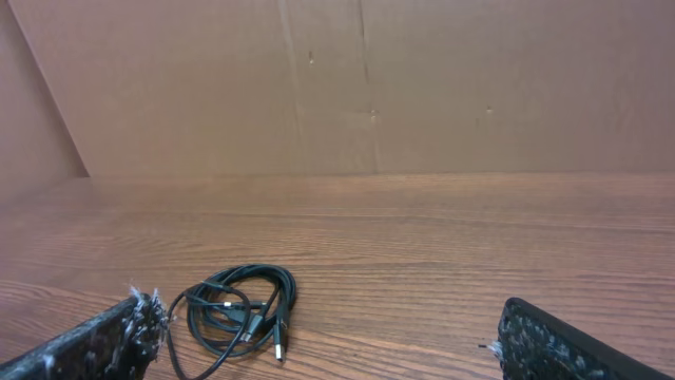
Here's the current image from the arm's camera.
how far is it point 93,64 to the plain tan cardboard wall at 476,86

82 centimeters

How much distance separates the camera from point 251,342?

33 centimeters

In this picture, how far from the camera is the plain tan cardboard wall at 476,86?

54 centimeters

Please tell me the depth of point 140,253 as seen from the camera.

52 centimeters

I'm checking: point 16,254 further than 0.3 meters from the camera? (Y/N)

Y

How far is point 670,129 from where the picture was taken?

48 centimeters

